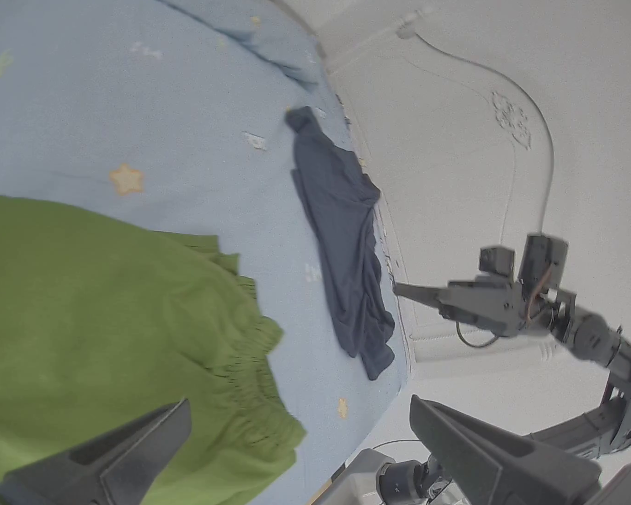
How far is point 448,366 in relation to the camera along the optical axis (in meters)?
0.642

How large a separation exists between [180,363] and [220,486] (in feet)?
0.332

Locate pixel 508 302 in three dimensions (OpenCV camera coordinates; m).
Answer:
(0.176, 0.040, 0.180)

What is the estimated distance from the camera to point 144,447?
0.149ft

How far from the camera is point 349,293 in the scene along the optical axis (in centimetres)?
45.5

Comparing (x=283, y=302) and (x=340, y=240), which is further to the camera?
(x=340, y=240)

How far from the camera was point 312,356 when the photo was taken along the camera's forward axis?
1.117ft

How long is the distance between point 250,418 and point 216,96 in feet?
1.500

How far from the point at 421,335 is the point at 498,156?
2.036 ft

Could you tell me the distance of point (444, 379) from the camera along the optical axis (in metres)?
0.641

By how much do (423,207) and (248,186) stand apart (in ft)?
2.033

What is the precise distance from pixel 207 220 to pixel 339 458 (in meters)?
0.418

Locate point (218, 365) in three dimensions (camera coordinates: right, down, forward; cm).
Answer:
(-8.4, 9.6, 18.2)

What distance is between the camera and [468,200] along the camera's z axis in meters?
0.677

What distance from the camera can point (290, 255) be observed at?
37.5 cm

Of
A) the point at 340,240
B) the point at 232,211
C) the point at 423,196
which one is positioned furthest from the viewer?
the point at 423,196

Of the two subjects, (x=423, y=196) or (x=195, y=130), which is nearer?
(x=195, y=130)

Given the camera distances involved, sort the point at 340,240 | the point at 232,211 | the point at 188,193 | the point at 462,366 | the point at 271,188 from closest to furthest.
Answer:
1. the point at 188,193
2. the point at 232,211
3. the point at 271,188
4. the point at 340,240
5. the point at 462,366

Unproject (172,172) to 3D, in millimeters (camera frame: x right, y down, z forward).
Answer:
(-162, -96, 244)

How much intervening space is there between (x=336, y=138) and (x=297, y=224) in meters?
0.477

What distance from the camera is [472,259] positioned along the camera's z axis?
65.6 cm

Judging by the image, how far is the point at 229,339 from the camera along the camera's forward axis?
0.571ft
